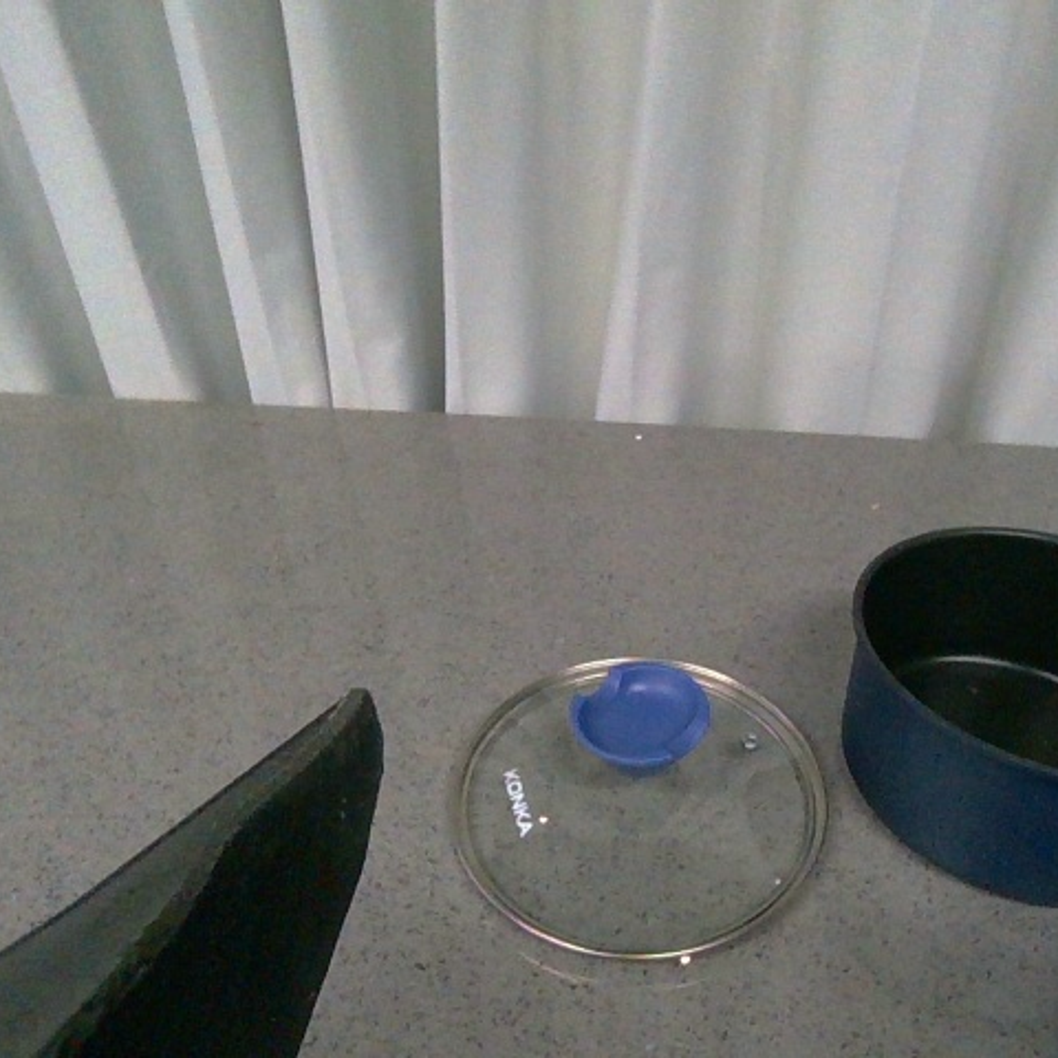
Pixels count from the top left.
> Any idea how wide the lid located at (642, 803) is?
Roughly 16.6 cm.
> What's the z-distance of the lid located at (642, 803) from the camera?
Roughly 39.9 cm.
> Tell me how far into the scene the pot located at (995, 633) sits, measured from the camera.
Roughly 47.2 cm.
